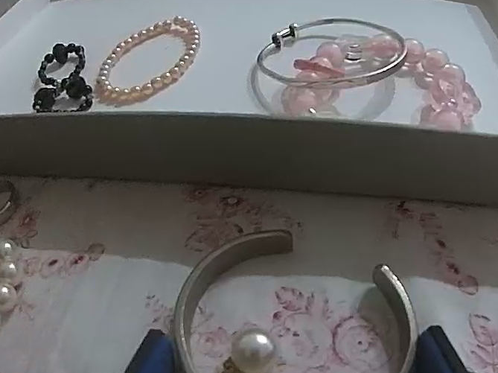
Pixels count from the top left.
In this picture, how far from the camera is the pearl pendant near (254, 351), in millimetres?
116 millimetres

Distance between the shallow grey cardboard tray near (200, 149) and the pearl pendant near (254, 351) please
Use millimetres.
68 millimetres

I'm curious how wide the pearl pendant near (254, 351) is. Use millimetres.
12 millimetres

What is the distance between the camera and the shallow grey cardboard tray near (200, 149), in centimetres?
15 centimetres

